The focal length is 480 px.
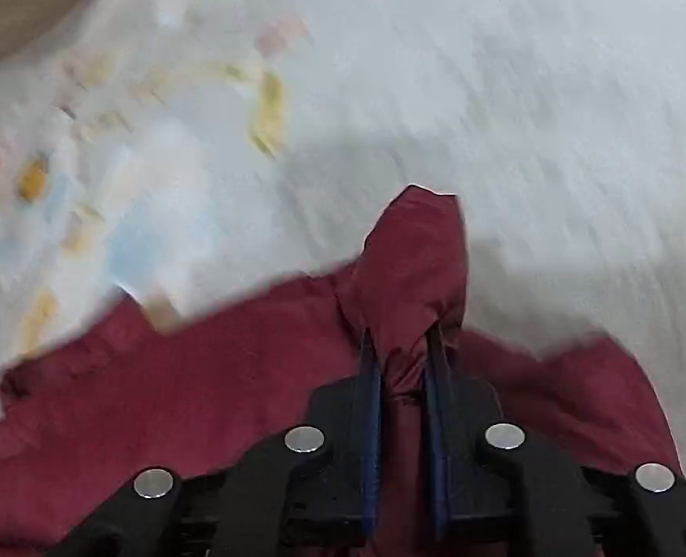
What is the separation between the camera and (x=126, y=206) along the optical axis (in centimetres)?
37.4

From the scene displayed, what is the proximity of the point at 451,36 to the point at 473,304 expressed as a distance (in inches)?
6.79

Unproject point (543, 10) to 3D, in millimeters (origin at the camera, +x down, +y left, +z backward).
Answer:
(-158, -117, -238)

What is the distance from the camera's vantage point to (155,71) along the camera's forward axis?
0.414 meters

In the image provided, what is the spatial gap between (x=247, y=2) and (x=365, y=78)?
178mm

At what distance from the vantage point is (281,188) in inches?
11.51

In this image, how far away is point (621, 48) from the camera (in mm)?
206

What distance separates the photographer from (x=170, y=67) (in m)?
0.406

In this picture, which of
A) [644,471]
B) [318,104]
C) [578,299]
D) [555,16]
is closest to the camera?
[644,471]

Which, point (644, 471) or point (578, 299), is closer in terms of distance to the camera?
point (644, 471)

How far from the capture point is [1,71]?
0.579 metres

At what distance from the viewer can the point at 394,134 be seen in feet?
0.859

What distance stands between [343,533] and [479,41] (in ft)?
0.888

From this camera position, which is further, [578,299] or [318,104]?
[318,104]

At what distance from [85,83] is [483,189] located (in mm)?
482

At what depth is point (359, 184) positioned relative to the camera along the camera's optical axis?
0.262 m

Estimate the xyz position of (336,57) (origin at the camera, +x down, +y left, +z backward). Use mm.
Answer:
(-151, 7, -311)
